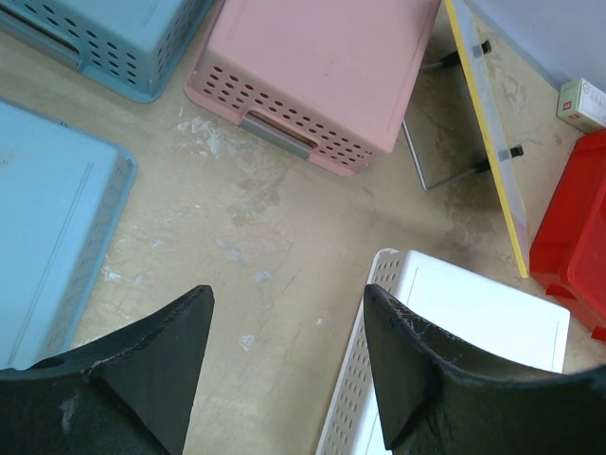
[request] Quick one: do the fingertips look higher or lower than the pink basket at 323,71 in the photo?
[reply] Lower
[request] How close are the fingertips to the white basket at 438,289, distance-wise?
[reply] 26.0 cm
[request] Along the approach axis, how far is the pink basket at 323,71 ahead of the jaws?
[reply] 24.2 cm
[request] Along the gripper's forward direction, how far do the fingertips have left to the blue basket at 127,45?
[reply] 19.8 cm
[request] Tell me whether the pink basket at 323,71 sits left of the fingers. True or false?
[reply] False
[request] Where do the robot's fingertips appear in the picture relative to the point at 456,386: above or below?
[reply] Above
